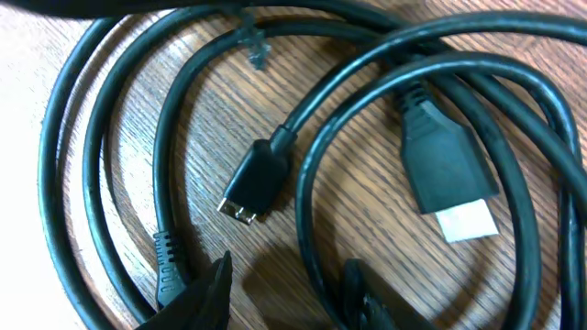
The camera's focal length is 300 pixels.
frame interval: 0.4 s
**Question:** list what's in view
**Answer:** Dark coiled cables with connectors, a wood-grain surface and dark gripper fingers at the bottom edge.

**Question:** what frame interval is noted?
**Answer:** The noted frame interval is 0.4 s.

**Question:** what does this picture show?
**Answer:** A close-up wrist-camera view of dark cables looped over a brown wood-grain surface, with their plugs lying among the coils.

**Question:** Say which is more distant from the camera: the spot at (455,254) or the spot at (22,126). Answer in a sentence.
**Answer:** Ranking the spot at (455,254) and the spot at (22,126) by depth, the farther comes out as the spot at (22,126).

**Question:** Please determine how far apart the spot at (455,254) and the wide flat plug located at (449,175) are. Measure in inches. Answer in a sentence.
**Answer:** The Euclidean distance from the spot at (455,254) to the wide flat plug located at (449,175) measures 1.1 inches.

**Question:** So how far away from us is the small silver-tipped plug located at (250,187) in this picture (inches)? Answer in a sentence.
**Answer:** The range from the camera to the small silver-tipped plug located at (250,187) is 3.8 inches.

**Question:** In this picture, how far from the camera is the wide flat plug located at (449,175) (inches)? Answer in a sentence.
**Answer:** Relative to the camera, the wide flat plug located at (449,175) sits at a depth of 3.3 inches.

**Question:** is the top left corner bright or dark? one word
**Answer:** Bright

